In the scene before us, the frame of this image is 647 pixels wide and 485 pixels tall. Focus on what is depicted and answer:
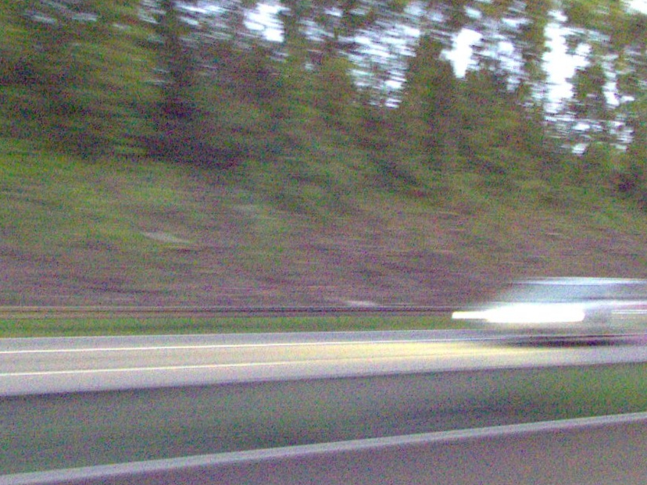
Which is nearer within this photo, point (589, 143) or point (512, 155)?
point (512, 155)

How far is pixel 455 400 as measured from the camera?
5878 millimetres

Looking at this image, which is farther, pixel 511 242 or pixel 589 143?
pixel 589 143

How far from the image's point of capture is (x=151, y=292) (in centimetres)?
3221

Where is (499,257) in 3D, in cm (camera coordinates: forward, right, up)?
(5080, 1144, -98)

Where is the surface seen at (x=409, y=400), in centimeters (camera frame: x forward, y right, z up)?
(583, 65, -115)

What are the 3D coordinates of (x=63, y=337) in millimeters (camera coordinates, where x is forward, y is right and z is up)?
(18779, -6471, -2286)

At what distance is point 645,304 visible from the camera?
70.9 feet

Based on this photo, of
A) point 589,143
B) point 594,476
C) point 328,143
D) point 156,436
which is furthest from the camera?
point 589,143

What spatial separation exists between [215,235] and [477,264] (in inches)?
666

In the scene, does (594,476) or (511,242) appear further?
(511,242)

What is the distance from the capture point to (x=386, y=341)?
1993 cm

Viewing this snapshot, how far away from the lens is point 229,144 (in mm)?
49629

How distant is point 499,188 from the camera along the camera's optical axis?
63491 millimetres

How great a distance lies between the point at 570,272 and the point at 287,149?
66.3 feet

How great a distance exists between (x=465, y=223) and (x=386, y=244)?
430 inches

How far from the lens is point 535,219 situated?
62270 mm

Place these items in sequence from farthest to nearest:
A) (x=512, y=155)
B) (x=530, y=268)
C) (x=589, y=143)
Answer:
(x=589, y=143), (x=512, y=155), (x=530, y=268)

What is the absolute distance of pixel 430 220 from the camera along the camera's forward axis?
180 ft

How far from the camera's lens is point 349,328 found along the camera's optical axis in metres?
25.0

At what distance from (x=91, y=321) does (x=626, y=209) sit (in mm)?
60194

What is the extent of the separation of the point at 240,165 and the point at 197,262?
17530 millimetres

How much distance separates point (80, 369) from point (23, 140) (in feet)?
117
